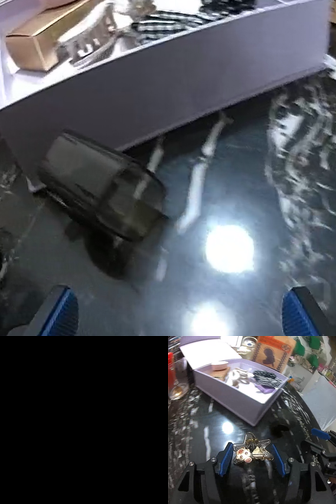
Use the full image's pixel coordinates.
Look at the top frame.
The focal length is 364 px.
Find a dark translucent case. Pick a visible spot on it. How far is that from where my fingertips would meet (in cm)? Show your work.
Where the fingertips would meet: pixel (184, 293), depth ≈ 12.9 cm
Dark translucent case: pixel (104, 186), depth ≈ 13.5 cm
Forward = object depth - fingertip depth = 13.5 - 12.9 = 0.6 cm
Right of the fingertips ≈ -3.0 cm
Down from the fingertips ≈ -3.9 cm
Total distance = √(forward² + right² + down²) = √(0.6² + (-3.0)² + (-3.9)²) = 5.0 cm
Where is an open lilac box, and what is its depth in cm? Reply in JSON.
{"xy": [163, 85], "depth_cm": 19.4}
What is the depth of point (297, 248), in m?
0.157
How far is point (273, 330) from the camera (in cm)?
13.5
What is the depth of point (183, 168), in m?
0.197
